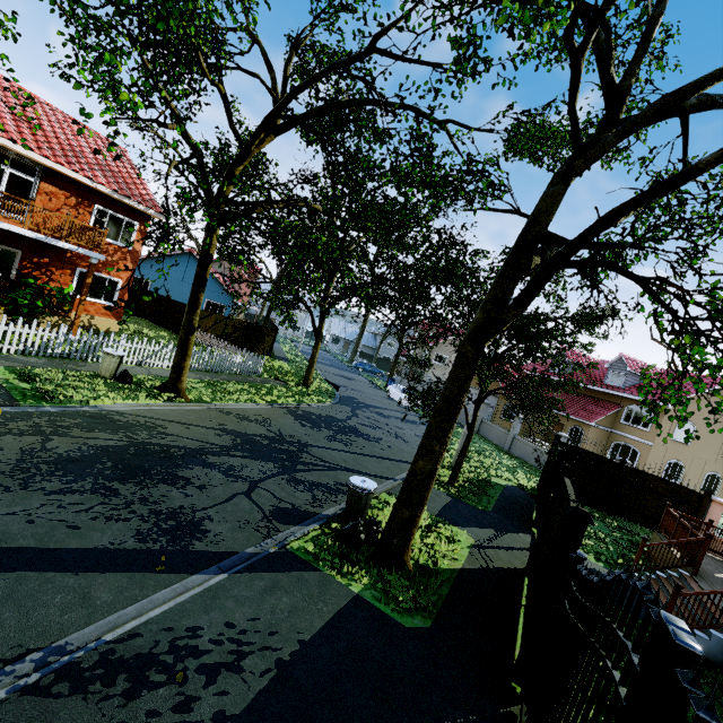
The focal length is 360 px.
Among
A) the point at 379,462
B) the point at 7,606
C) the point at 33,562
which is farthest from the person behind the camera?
the point at 379,462

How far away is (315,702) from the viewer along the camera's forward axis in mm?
3973

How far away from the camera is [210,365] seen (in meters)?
19.4

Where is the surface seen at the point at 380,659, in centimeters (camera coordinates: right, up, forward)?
(25, -393, 478)

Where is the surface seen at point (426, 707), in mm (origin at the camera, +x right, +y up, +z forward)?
(774, -4127, 4309)

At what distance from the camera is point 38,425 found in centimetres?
801

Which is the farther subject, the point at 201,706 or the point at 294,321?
the point at 294,321

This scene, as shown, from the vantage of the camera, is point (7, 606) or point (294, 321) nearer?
point (7, 606)

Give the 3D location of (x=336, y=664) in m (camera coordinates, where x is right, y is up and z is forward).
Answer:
(-0.32, -3.78, 4.50)

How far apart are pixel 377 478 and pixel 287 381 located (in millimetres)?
12647

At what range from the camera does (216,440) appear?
10398 mm

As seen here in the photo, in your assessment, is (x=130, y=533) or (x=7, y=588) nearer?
(x=7, y=588)

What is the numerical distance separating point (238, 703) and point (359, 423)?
1484cm

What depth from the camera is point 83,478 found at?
6656 millimetres

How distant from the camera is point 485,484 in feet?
48.3

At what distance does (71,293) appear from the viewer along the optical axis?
16.8 m

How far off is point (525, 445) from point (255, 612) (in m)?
21.8

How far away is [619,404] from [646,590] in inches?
1267

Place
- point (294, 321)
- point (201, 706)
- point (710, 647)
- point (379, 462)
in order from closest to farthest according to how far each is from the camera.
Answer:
1. point (201, 706)
2. point (710, 647)
3. point (379, 462)
4. point (294, 321)

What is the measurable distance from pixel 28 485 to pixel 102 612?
3114mm

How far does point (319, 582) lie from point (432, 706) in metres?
2.27

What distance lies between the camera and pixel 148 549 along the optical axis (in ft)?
18.0

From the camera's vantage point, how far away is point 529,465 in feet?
70.6
